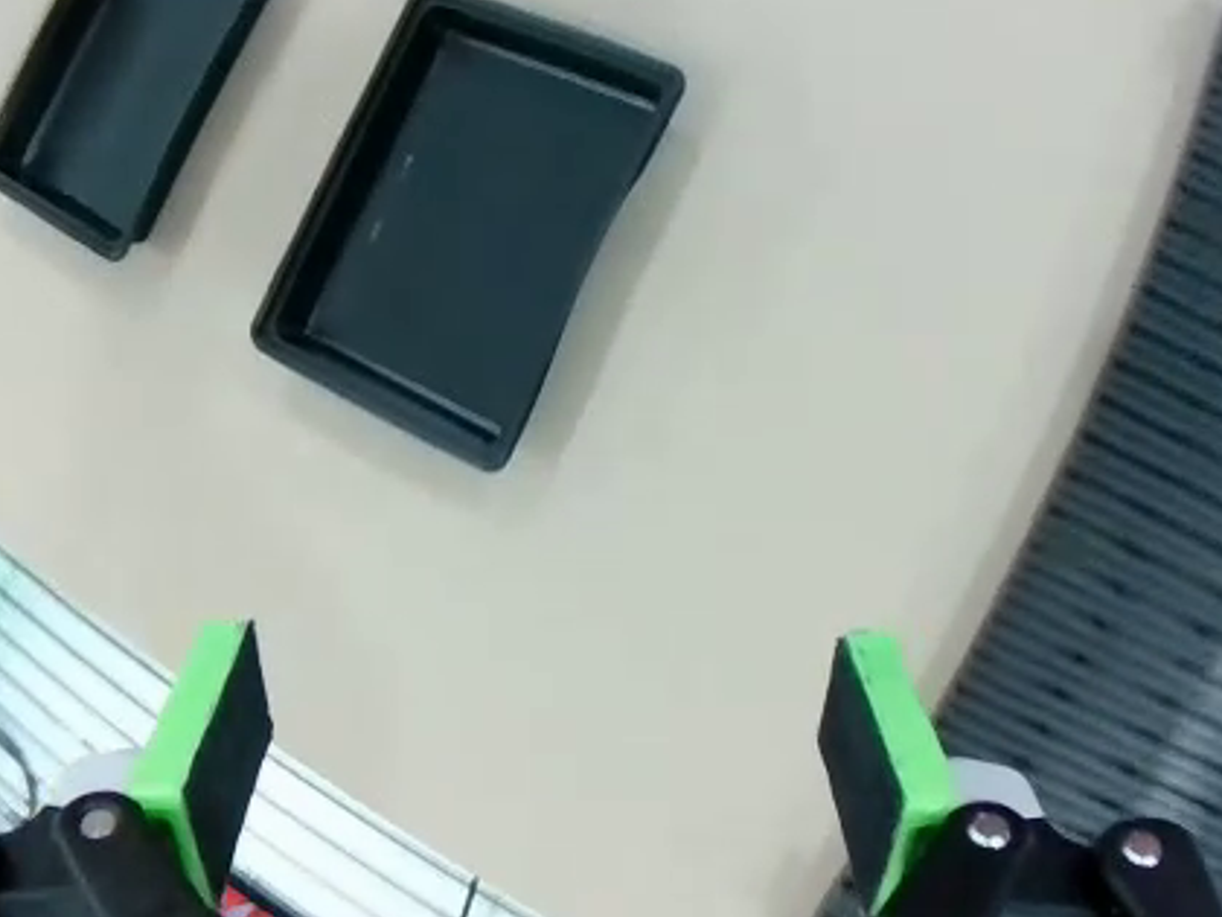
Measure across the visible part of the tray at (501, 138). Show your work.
True size ~ 18.7 cm
Opposite edges: (373, 409), (553, 25)
Size in pixels = sqrt((553 - 373)**2 + (409 - 25)**2) = 424 px
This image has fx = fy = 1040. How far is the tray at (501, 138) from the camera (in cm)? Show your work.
Distance from the camera = focal length * true size / size in pixels = 1040 * 18.7 / 424 = 45.9 cm
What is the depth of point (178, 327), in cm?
52.2
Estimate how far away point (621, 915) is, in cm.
42.6
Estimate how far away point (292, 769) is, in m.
0.625
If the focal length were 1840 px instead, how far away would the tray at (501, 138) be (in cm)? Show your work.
Distance from the camera = focal length * true size / size in pixels = 1840 * 18.7 / 424 = 81.2 cm
